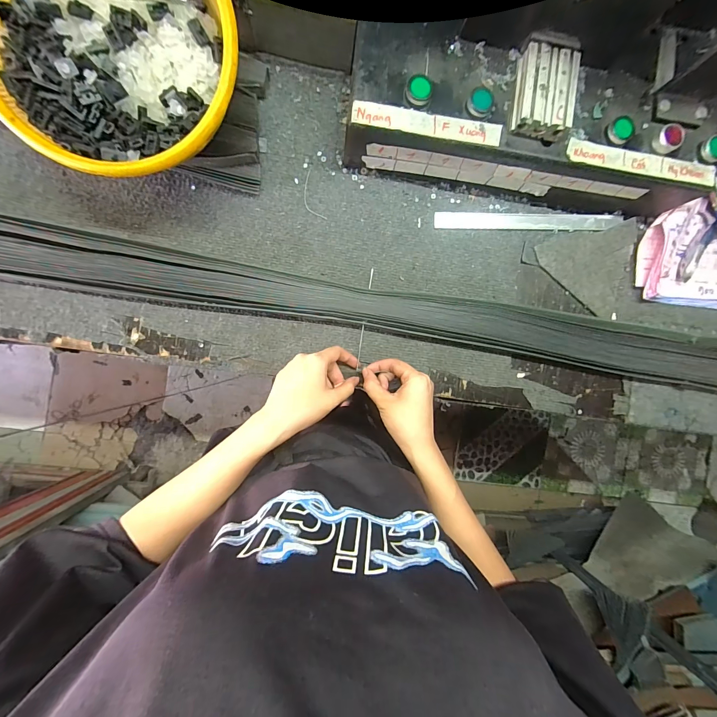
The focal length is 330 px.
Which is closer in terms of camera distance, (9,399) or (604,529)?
(604,529)

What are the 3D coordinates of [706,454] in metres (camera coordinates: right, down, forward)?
(1.845, 0.508, 1.755)

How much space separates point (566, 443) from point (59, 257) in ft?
6.26

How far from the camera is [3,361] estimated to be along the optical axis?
1.38 m

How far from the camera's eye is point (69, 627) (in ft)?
0.73

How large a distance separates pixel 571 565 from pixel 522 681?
1.08 m

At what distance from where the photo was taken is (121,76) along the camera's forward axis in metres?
0.33

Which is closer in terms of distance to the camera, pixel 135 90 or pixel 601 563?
pixel 135 90

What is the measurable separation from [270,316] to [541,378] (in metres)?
0.39

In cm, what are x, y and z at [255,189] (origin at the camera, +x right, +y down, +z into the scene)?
(-13.2, -21.6, 42.2)

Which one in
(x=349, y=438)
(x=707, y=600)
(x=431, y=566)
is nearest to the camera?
(x=431, y=566)

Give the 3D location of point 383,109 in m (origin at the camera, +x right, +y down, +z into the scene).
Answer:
(0.027, -0.272, 0.361)

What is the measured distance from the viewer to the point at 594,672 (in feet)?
0.84

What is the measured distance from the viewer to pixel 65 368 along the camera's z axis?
4.513 feet

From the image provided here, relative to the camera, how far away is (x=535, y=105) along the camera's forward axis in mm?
356

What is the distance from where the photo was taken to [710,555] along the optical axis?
1.10 metres

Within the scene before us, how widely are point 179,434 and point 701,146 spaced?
1656 mm

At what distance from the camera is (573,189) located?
434mm

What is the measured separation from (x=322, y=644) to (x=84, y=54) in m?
0.53

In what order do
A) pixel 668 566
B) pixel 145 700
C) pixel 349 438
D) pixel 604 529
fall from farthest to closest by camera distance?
1. pixel 604 529
2. pixel 668 566
3. pixel 349 438
4. pixel 145 700

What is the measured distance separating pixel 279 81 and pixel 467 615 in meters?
0.58

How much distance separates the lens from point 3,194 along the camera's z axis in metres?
0.40

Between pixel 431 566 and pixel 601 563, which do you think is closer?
pixel 431 566
